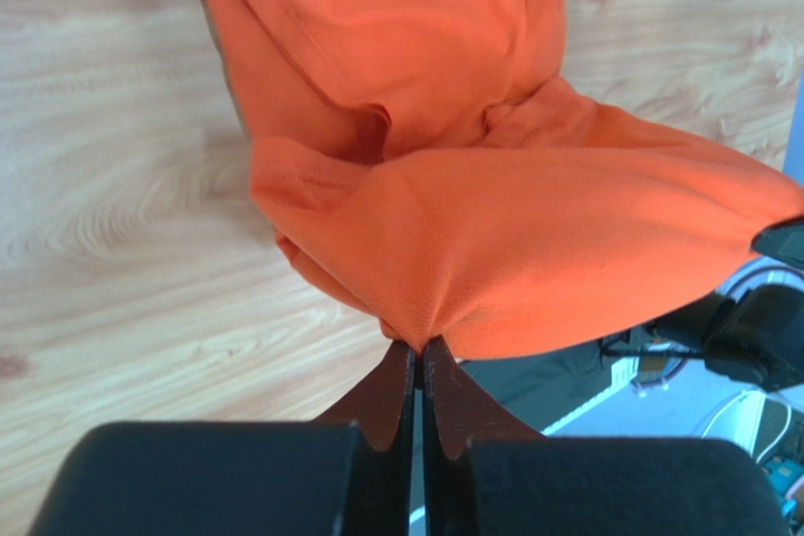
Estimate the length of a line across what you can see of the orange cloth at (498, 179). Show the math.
True size: about 25.1 cm
Endpoints: (251, 179), (788, 179)
Size in the image = 788 - 251 = 537 px
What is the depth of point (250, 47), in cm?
23.5
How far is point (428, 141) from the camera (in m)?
0.288
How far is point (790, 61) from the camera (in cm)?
52.1
